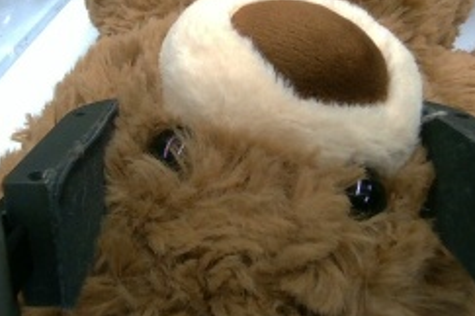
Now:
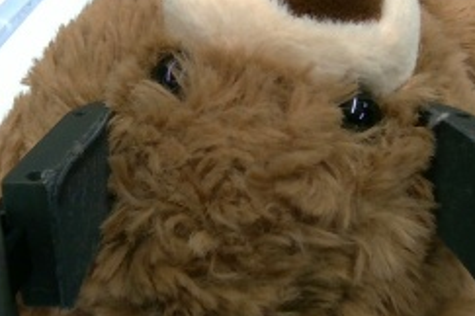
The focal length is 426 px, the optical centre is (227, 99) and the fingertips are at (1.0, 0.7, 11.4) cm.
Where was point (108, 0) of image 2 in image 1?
[103, 61]
